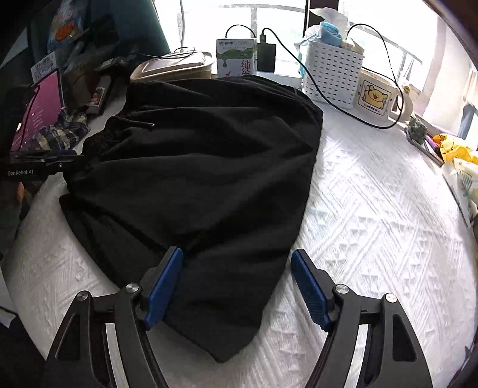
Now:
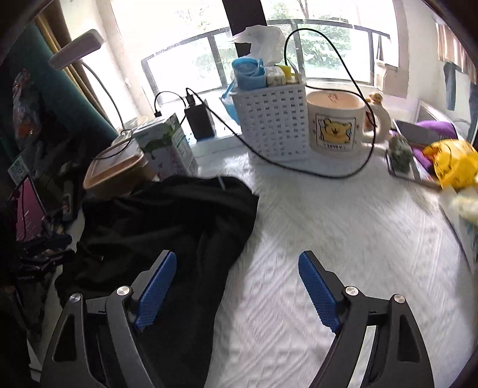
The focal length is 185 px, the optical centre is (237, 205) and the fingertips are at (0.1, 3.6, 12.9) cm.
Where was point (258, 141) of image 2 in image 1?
[320, 82]
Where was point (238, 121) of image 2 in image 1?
[307, 63]
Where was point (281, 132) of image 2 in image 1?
[338, 82]
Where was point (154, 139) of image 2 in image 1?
[236, 49]
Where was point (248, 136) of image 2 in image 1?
[314, 75]
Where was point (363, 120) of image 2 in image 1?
[394, 100]
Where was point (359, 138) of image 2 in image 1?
[389, 111]
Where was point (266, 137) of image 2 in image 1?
[326, 81]
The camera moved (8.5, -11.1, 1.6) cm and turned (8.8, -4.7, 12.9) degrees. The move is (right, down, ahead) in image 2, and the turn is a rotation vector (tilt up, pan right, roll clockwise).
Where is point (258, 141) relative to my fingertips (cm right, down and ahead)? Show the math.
Same point in image 1: (320, 82)
Lens distortion: too large to triangulate
Depth ~ 24.3 cm
Right of the camera ~ 3.0 cm
Down from the camera ~ -8.7 cm
From the fingertips = (right, down, depth) - fingertips = (3.0, -8.7, 24.3) - (0.1, 3.6, 12.9) = (2.9, -12.3, 11.4) cm
Is that point where the fingertips would close? no
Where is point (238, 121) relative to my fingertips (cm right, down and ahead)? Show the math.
Same point in image 1: (307, 63)
Lens distortion: too large to triangulate
Depth ~ 22.8 cm
Right of the camera ~ 0.2 cm
Down from the camera ~ -11.2 cm
From the fingertips = (right, down, depth) - fingertips = (0.2, -11.2, 22.8) - (0.1, 3.6, 12.9) = (0.1, -14.8, 9.9) cm
Is that point where the fingertips would close? no
